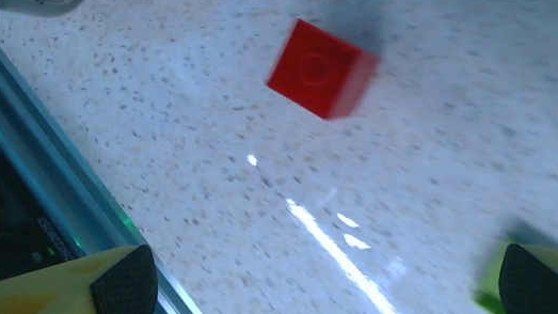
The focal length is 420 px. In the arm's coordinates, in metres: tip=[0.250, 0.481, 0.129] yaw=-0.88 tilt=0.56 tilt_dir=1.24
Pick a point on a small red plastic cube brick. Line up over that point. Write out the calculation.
Small red plastic cube brick: pixel (320, 68)
Going straight down, the gripper lands at: (401, 184)
Offset right in the picture ≈ -0.026 m
Offset up in the picture ≈ 0.054 m
Picture right, in the arm's axes = (cos(yaw), sin(yaw)) = (cos(-0.88), sin(-0.88)) = (0.637, -0.771)
Picture up, in the arm's axes = (-sin(yaw), cos(yaw)) = (0.771, 0.637)
Move = offset right × picture right + offset up × picture up = -0.026 × (0.637, -0.771) + 0.054 × (0.771, 0.637) = (0.025, 0.054) m
Goal = tip + move = (0.250, 0.481) + (0.025, 0.054) = (0.275, 0.535) m
Length of the move = √(0.025² + 0.054²) = 0.060 m
Lined up to begin with (within 0.02 m)? 0.060 ≥ 0.02, so no
